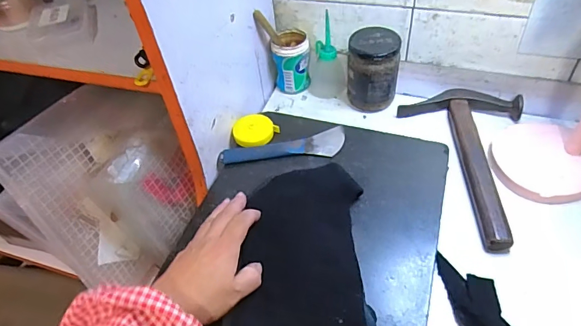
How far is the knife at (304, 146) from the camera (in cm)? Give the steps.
Edges: (220, 163), (345, 138)
Physical size across the line of sight ~ 15.5 cm
Apparent size = sqrt((345 - 220)**2 + (163 - 138)**2) = 127 px
Focal length ~ 410 px
Depth = focal length * physical size / apparent size = 410 * 15.5 / 127 = 50.0 cm
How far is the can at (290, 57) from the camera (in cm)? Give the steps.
Edges: (287, 30), (297, 93)
Physical size across the line of sight ~ 9.3 cm
Apparent size = sqrt((297 - 287)**2 + (93 - 30)**2) = 64 px
Depth = focal length * physical size / apparent size = 410 * 9.3 / 64 = 59.6 cm
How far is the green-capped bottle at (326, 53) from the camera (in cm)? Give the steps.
Edges: (327, 9), (318, 97)
Physical size across the line of sight ~ 12.5 cm
Apparent size = sqrt((327 - 318)**2 + (97 - 9)**2) = 88 px
Depth = focal length * physical size / apparent size = 410 * 12.5 / 88 = 58.2 cm
